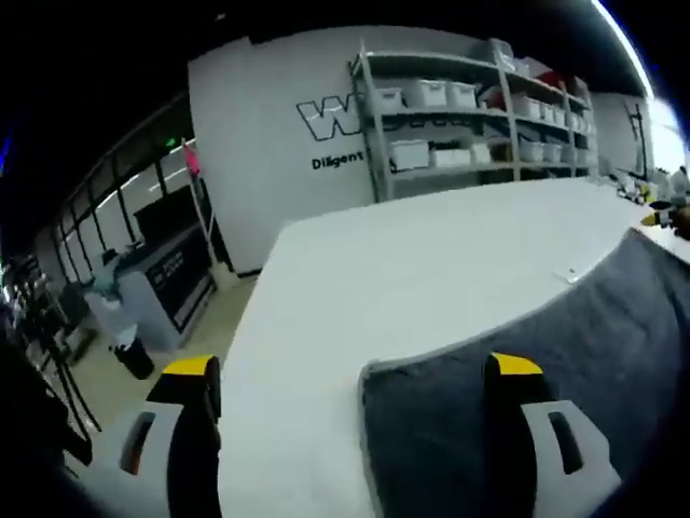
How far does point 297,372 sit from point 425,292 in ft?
0.590

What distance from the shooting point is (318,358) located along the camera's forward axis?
216 mm

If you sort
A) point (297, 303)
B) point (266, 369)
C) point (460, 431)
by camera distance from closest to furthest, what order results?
point (460, 431) → point (266, 369) → point (297, 303)

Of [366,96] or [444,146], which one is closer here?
[366,96]

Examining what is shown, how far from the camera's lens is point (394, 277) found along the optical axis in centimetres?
32.3

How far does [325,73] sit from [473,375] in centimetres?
245.7

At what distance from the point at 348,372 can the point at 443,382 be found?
0.284ft

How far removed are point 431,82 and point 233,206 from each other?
2.039 metres

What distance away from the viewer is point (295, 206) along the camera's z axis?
7.073ft

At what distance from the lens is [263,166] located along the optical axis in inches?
74.91

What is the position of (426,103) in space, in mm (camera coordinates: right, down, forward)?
(607, -1216, 1425)

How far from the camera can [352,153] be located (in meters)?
2.086

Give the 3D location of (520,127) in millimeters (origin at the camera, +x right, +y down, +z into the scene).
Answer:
(2503, -1907, 2237)

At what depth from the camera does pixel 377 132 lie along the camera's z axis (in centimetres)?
150.4

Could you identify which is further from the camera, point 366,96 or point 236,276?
point 236,276

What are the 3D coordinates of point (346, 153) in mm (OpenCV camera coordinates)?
(-21, -1018, 2076)

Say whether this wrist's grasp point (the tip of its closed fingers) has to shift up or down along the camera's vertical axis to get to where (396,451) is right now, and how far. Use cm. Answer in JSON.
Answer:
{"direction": "down", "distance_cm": 8.6}

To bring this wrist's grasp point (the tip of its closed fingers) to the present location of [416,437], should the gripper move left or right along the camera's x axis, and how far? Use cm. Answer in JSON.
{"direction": "right", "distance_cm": 5.2}

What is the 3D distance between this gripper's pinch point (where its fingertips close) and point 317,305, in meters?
0.176

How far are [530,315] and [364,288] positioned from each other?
220 mm

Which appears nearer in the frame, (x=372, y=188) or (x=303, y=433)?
(x=303, y=433)

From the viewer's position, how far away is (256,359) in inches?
8.87

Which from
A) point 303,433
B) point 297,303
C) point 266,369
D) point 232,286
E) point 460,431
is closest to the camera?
point 460,431

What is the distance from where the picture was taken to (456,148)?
7.073ft

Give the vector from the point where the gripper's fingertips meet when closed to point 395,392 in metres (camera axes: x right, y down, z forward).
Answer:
(0.041, 0.061, 0.042)

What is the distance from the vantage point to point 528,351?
156mm

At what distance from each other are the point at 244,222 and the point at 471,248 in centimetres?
207.4
